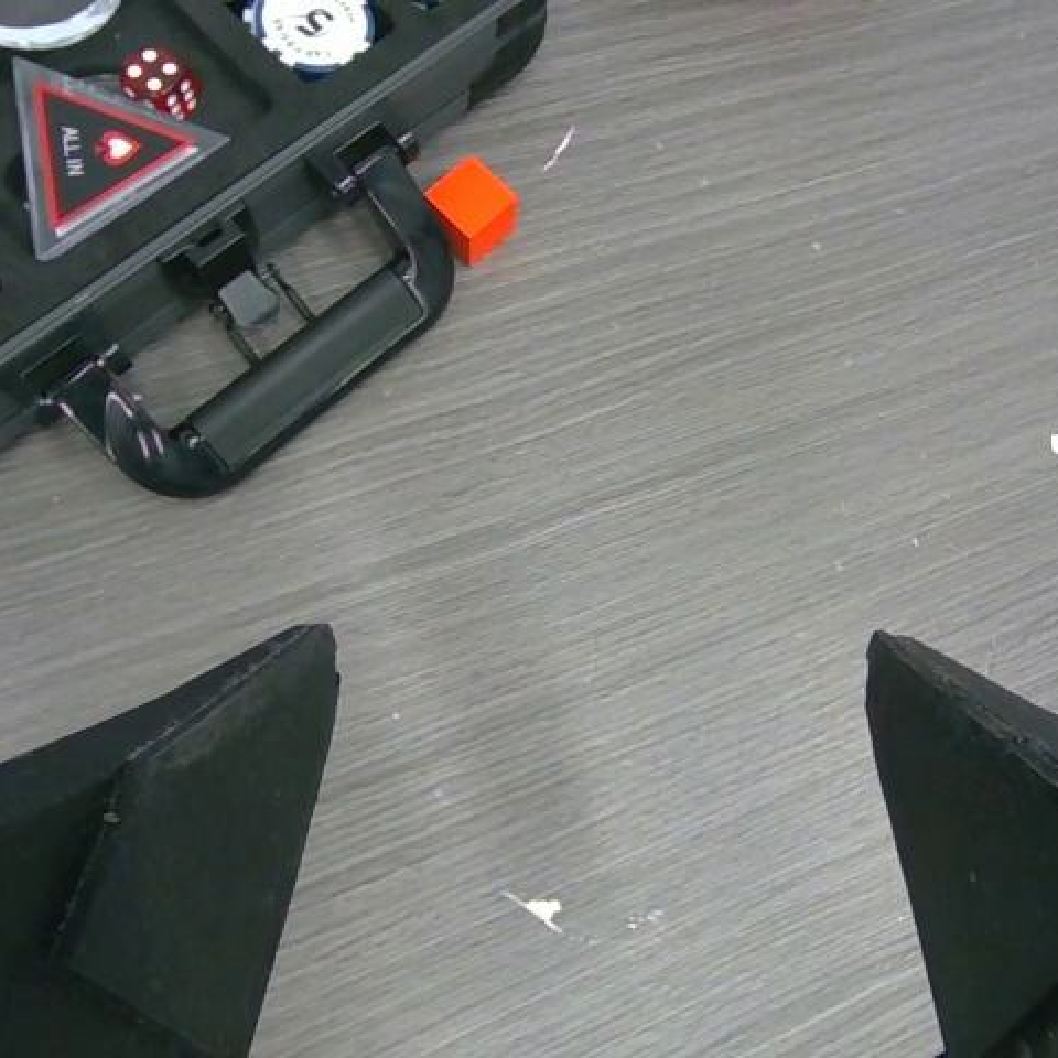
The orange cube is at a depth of 35.2 centimetres.
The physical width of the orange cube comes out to 3.2 centimetres.
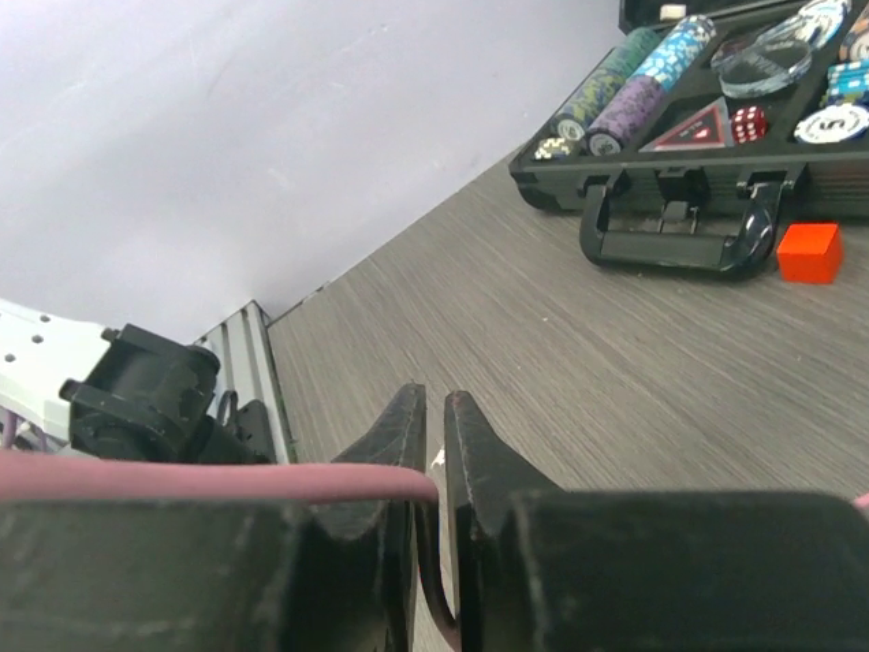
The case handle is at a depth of 35.8 centimetres.
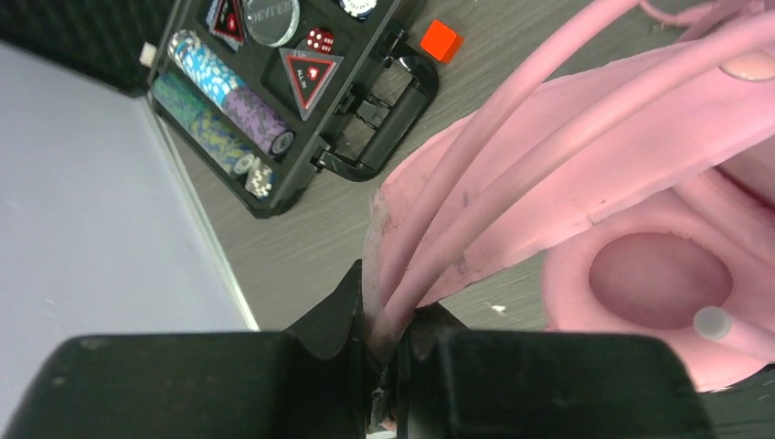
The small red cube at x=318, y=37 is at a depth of 35.2 centimetres.
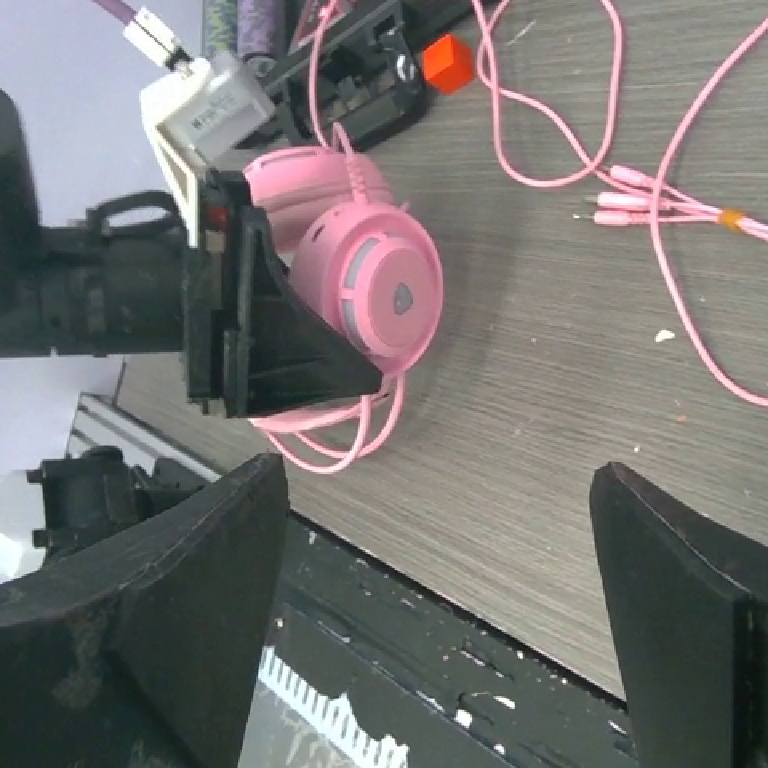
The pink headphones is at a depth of 35.6 centimetres.
